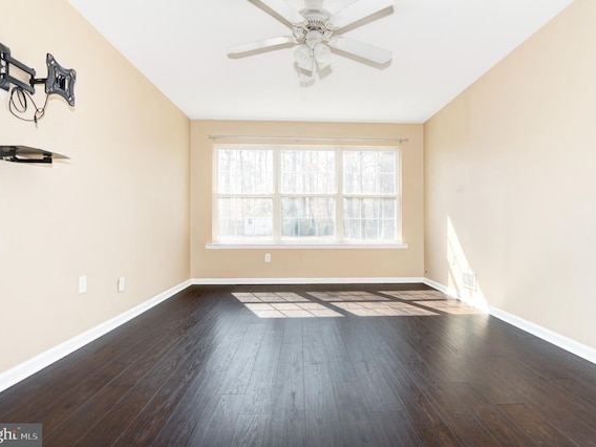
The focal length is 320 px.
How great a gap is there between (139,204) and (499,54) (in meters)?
3.81

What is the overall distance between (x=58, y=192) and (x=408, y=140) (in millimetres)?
4518

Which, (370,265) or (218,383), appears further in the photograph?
(370,265)

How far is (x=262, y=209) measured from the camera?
505cm

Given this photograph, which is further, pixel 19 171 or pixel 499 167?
pixel 499 167

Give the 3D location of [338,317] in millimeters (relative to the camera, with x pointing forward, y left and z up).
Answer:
(3234, -407, -941)

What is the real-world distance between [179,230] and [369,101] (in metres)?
3.09

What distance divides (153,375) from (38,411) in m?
0.56

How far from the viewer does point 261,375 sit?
6.67ft

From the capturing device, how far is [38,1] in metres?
2.11

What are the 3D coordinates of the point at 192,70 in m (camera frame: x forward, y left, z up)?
(3.37, 1.09, 1.58)

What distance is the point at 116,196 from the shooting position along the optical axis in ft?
9.84

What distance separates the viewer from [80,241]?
2512mm

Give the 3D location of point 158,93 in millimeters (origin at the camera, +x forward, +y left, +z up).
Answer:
(3860, 1638, 1530)

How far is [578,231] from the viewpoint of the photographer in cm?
226

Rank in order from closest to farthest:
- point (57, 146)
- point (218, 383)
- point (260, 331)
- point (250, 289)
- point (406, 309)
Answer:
point (218, 383), point (57, 146), point (260, 331), point (406, 309), point (250, 289)

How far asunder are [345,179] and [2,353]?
14.0 ft

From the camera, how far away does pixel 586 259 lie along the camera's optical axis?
2194 millimetres

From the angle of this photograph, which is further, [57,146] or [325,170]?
[325,170]

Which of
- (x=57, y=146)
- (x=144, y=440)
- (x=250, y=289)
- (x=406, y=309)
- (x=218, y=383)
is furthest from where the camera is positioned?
(x=250, y=289)

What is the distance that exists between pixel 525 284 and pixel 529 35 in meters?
2.12

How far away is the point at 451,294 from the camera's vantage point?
4.16 metres

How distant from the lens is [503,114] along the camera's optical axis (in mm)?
3066
